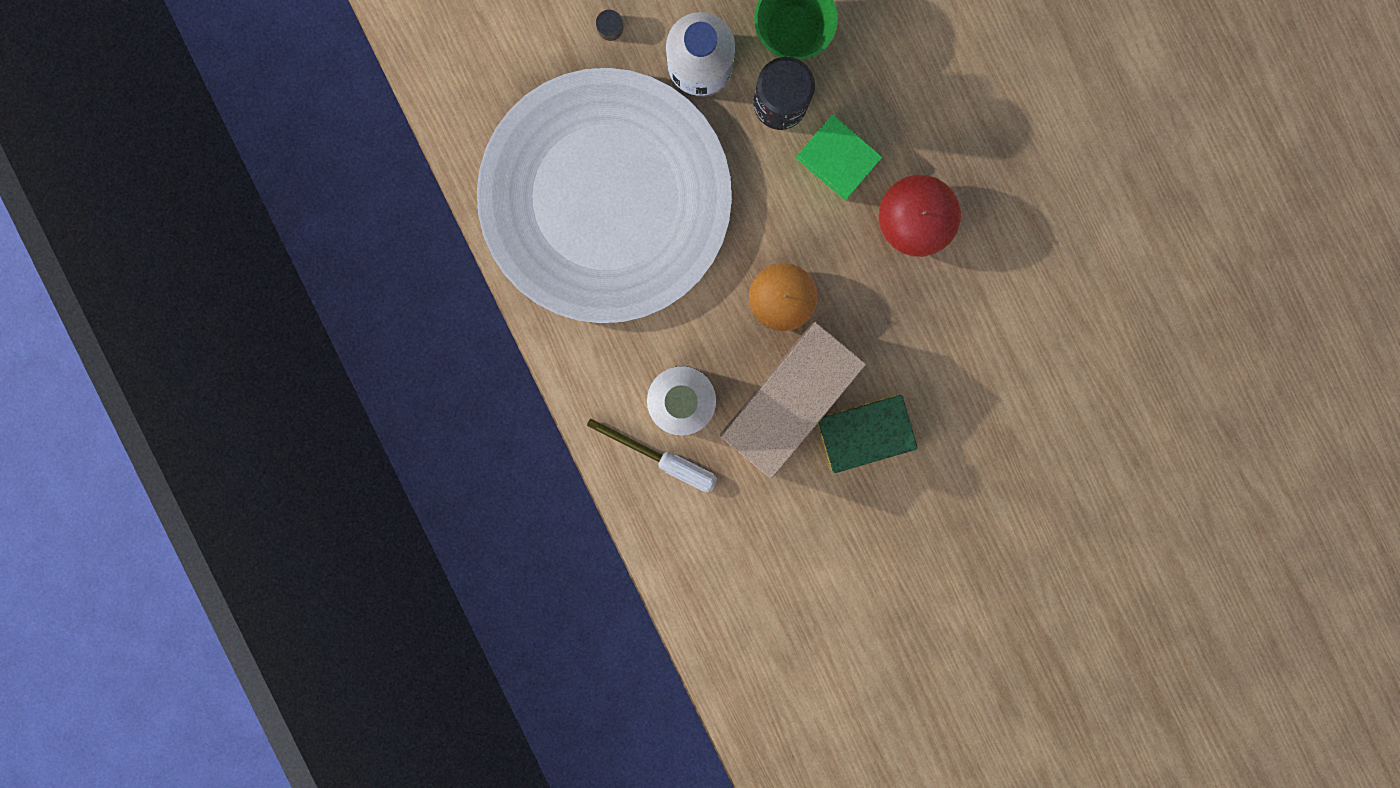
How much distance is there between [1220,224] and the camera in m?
2.01

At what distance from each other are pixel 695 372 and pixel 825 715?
382mm

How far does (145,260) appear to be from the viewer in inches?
81.65

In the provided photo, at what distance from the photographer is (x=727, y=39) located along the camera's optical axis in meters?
1.88

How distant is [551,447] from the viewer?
2922mm

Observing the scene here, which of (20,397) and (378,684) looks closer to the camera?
(378,684)

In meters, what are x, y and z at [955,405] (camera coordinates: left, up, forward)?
(-0.251, -0.011, 2.015)

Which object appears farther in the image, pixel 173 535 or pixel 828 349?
pixel 828 349

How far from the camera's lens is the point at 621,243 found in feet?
6.59

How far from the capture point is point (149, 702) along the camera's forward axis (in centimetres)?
292.8

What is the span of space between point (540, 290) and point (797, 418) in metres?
0.28

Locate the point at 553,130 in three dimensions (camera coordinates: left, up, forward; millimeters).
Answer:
(143, 257, 2003)

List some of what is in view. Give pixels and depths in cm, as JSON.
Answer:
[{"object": "cylinder", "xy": [609, 25], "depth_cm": 197.9}, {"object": "block", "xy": [838, 157], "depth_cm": 197.5}]

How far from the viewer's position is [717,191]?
1992 millimetres

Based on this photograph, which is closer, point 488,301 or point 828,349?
point 828,349

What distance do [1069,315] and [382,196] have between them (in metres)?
1.23

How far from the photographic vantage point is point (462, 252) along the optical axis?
2.92 meters

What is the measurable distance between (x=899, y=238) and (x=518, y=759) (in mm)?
1143
